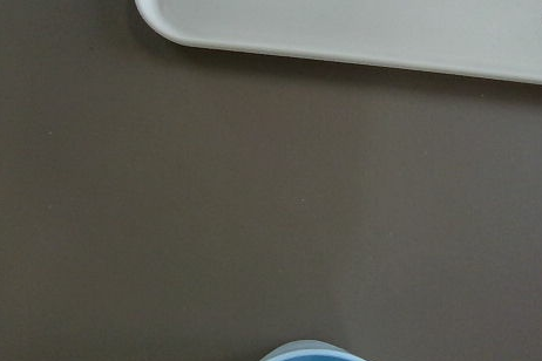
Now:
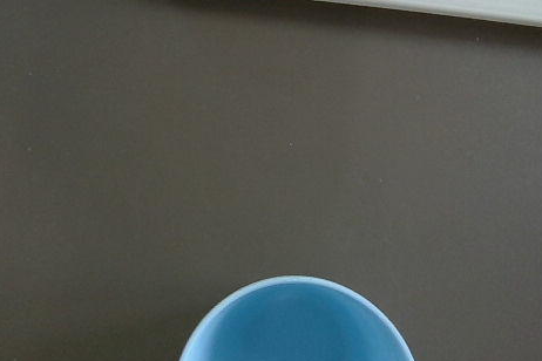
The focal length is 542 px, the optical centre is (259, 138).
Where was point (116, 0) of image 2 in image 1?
[133, 61]
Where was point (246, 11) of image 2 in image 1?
[259, 70]
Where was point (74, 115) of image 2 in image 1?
[94, 174]
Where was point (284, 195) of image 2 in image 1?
[299, 251]
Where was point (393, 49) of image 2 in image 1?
[402, 107]
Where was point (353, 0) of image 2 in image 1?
[363, 61]
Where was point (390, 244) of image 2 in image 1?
[402, 298]
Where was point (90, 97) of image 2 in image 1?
[110, 157]
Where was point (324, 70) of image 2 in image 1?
[335, 128]
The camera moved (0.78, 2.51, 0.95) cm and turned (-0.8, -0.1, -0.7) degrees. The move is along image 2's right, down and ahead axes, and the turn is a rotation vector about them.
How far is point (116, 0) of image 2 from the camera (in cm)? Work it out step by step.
Same point in image 1: (133, 61)
Lens distortion: small
Without the rotation = (133, 61) rotated by (0.8, 0.1, 0.7) degrees = (135, 52)
Disparity in y = 52 - 0 = 52 px
Pixels from centre = 52 - 138 = -86 px
Depth = (focal length * move down - pixels from centre * move ahead) / disparity = (542 * 2.51 - (-86) * 0.95) / 52 = (1360.42 - (-81.7)) / 52 = 1442.12 / 52 = 27.7 cm
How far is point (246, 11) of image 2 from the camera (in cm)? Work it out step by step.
Same point in image 1: (259, 70)
Lens distortion: small
Without the rotation = (259, 70) rotated by (0.8, 0.1, 0.7) degrees = (261, 62)
Disparity in y = 62 - 11 = 51 px
Pixels from centre = 62 - 138 = -76 px
Depth = (focal length * move down - pixels from centre * move ahead) / disparity = (542 * 2.51 - (-76) * 0.95) / 51 = (1360.42 - (-72.2)) / 51 = 1432.62 / 51 = 28.1 cm
